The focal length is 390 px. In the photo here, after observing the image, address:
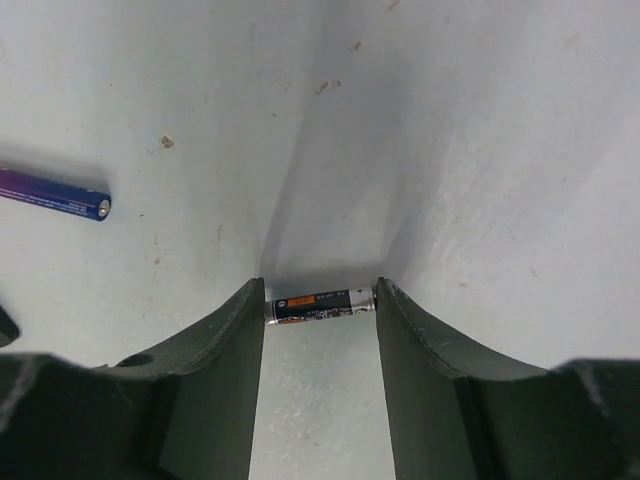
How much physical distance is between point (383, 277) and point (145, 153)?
96 millimetres

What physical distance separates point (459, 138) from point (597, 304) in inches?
3.37

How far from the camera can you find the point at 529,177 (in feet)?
0.43

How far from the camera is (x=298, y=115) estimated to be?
0.420ft

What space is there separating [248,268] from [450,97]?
0.306ft

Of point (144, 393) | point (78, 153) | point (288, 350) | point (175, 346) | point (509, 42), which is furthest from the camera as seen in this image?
point (288, 350)

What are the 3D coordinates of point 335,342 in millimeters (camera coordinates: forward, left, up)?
(163, -5, -41)

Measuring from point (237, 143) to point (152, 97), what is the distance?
1.23 inches

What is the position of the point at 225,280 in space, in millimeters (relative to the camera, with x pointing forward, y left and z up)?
(154, 39, -15)

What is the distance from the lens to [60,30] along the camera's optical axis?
12.2 centimetres

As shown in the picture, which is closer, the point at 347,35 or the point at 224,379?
the point at 224,379

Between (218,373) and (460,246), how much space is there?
98mm

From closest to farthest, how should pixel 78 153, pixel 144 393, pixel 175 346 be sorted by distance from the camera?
pixel 144 393 < pixel 175 346 < pixel 78 153

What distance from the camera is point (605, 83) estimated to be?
11.8cm

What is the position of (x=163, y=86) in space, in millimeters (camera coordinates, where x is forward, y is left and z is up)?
(127, 53, 51)

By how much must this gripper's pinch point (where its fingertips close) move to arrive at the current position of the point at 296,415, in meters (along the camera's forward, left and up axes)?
(0.031, 0.012, -0.063)

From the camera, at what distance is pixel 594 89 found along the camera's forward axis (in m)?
0.12

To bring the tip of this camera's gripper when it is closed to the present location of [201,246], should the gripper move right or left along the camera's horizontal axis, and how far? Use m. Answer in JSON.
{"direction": "left", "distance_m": 0.046}

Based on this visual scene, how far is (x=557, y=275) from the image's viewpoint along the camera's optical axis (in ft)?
0.47

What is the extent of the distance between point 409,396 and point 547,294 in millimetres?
87

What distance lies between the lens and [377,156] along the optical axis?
13.1cm

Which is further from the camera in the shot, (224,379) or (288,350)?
(288,350)

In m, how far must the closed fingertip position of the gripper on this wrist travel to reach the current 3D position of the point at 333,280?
0.005

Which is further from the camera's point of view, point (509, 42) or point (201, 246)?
point (201, 246)

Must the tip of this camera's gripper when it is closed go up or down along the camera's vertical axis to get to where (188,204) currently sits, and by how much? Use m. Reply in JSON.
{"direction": "up", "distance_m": 0.031}

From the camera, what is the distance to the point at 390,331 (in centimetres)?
11.5

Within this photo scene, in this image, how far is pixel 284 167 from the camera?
0.14 m
